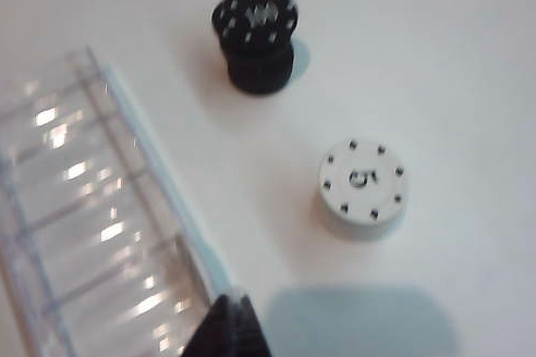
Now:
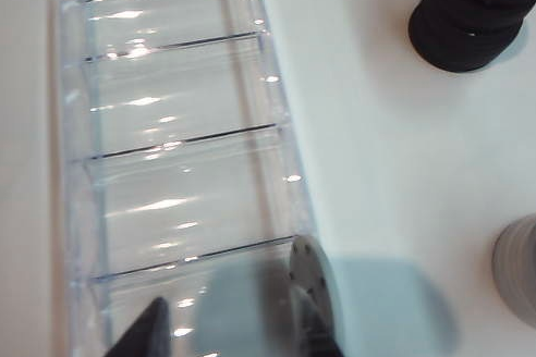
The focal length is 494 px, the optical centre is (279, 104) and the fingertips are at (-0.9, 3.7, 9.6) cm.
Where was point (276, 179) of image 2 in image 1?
[158, 203]
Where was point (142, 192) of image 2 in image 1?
[65, 244]
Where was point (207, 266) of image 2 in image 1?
[124, 275]
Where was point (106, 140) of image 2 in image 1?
[28, 219]
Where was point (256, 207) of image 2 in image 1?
[149, 226]
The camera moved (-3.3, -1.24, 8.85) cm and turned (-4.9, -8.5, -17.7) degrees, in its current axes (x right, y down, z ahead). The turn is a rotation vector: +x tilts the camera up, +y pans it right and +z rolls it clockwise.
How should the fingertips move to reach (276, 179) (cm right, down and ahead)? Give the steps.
Same point in image 1: (158, 203)
Lens distortion: small
Without the rotation = (158, 203) rotated by (4.9, 8.5, 17.7) degrees = (216, 129)
Parallax in x = 216 - 276 = -60 px
Pixels from centre = 216 - 279 = -63 px
Depth = (focal length · move right - pixels from centre · move ahead) / parallax = (494 · (-3.3) - (-63) · 8.85) / (-60) = (-1630.2 - (-557.55)) / (-60) = -1072.65 / (-60) = 17.9 cm
Right of the camera = (x - centre x) · depth / focal length = (276 - 279) · 17.9 / 494 = -0.1 cm
Down from the camera = (y - centre y) · depth / focal length = (179 - 104) · 17.9 / 494 = 2.7 cm
Offset = (right, down, depth) - fingertips = (-0.1, 2.7, 17.9) - (-0.9, 3.7, 9.6) = (0.8, -1.0, 8.3) cm
Is that point where the fingertips would close? no
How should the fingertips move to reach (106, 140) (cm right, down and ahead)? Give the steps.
Same point in image 1: (28, 219)
Lens distortion: small
Without the rotation = (28, 219) rotated by (4.9, 8.5, 17.7) degrees = (101, 105)
Parallax in y = 105 - 140 = -35 px
Pixels from centre = 105 - 104 = 1 px
Depth = (focal length · move down - pixels from centre · move ahead) / parallax = (494 · (-1.24) - 1 · 8.85) / (-35) = (-612.56 - 8.85) / (-35) = -621.41 / (-35) = 17.8 cm
Right of the camera = (x - centre x) · depth / focal length = (106 - 279) · 17.8 / 494 = -6.2 cm
Down from the camera = (y - centre y) · depth / focal length = (140 - 104) · 17.8 / 494 = 1.3 cm
Offset = (right, down, depth) - fingertips = (-6.2, 1.3, 17.8) - (-0.9, 3.7, 9.6) = (-5.3, -2.4, 8.2) cm
Is that point where the fingertips would close? no
